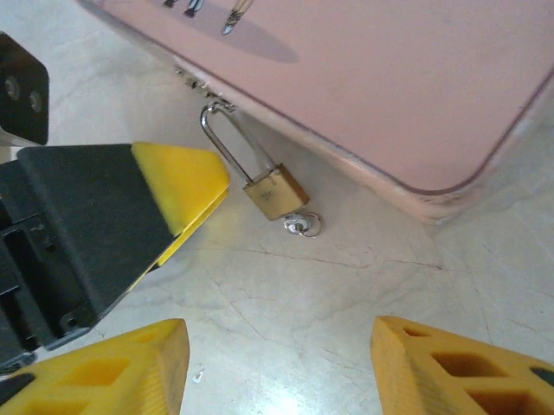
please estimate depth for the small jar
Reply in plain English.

I'd need a view that shows the small jar, and this one doesn't.

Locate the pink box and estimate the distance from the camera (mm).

(x=372, y=78), 110 millimetres

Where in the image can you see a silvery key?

(x=303, y=226)

